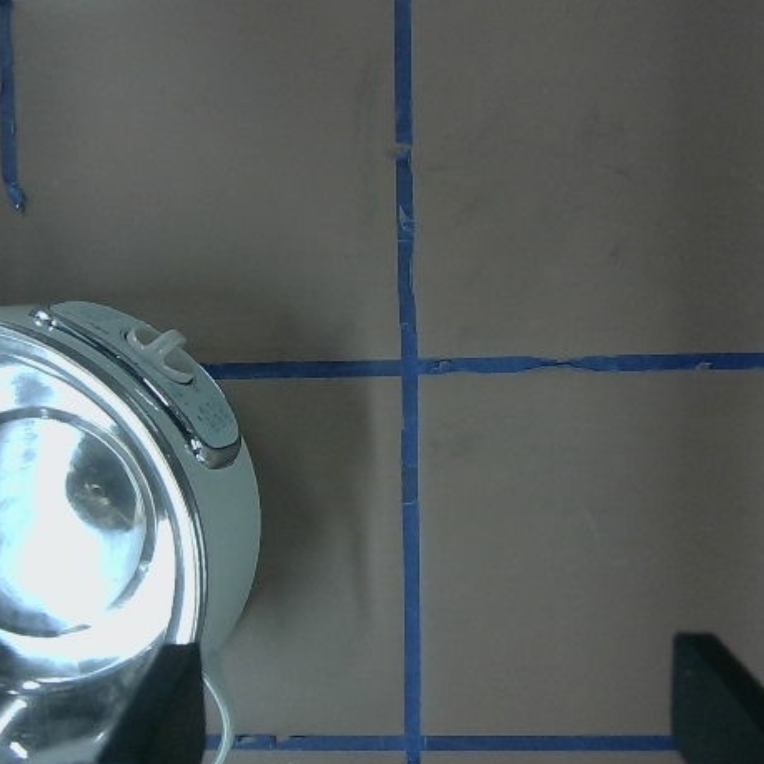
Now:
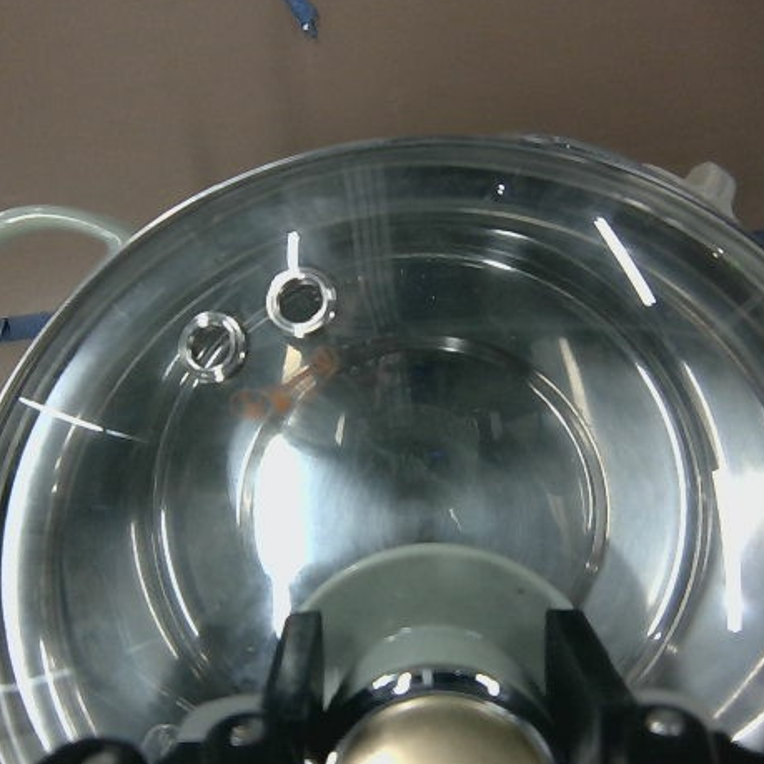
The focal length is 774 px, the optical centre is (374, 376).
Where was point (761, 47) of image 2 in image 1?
[301, 247]
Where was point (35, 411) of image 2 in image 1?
out of view
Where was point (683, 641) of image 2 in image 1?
hidden
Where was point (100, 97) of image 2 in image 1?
out of view
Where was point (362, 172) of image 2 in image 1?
out of view
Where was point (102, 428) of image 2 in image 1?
out of view
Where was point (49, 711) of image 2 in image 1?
out of view
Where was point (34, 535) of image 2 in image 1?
out of view
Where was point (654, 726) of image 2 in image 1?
on the gripper
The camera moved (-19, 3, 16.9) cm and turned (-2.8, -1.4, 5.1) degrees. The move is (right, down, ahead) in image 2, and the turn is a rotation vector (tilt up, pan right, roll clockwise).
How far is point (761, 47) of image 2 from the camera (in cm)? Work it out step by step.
In image 1: (301, 247)
Lens distortion: small
Corrected for the turn = (301, 247) rotated by (2.8, 1.4, -5.1) degrees = (307, 214)
Parallax in x = 307 − 761 = -454 px
Pixels from centre = 307 − 374 = -67 px
Depth = (focal length × move right − pixels from centre × move ahead) ÷ parallax = (774 × (-19) − (-67) × 16.9) ÷ (-454) = (-14706 − (-1132.3)) ÷ (-454) = -13573.7 ÷ (-454) = 29.9 cm
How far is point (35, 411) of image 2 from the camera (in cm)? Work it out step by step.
In image 1: out of view, so can't triangulate
Depth ≈ 20.1 cm
